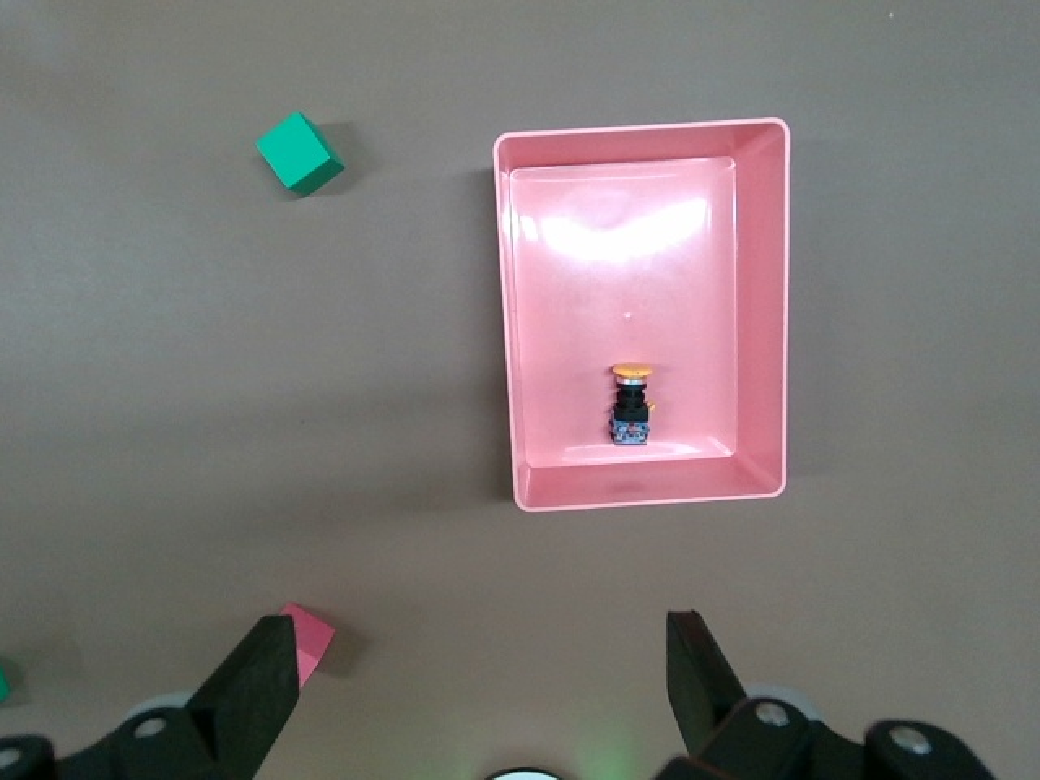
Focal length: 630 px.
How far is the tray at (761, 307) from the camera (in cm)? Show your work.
Actual size ≈ 33.3 cm
Edge pixels: (640, 127), (660, 502)
Apparent size = √((660 − 640)² + (502 − 127)²) = 376 px
Depth = focal length × actual size ÷ apparent size = 630 × 33.3 ÷ 376 = 55.8 cm
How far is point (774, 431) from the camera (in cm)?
57.0
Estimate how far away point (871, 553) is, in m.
0.675
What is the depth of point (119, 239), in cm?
61.4
